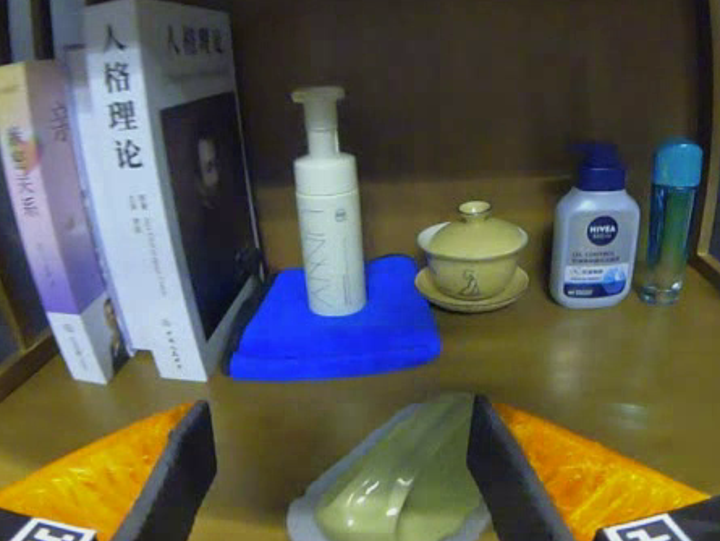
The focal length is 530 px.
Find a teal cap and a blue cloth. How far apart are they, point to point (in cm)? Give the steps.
Teal cap: at (678, 161), depth ~ 31.0 cm
Blue cloth: at (296, 347), depth ~ 31.3 cm
Offset in the image plane ~ 28.9 cm
Depth offset = 31.3 - 31.0 = 0.3 cm
Distance = sqrt(offset in the image plane**2 + depth offset**2) = sqrt(28.9**2 + 0.3**2) = 28.9 cm
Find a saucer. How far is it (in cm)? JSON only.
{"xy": [426, 282], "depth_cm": 39.0}
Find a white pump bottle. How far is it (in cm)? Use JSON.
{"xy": [326, 169], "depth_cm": 33.6}
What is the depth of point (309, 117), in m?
0.340
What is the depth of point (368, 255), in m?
0.456
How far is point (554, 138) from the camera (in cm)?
40.7
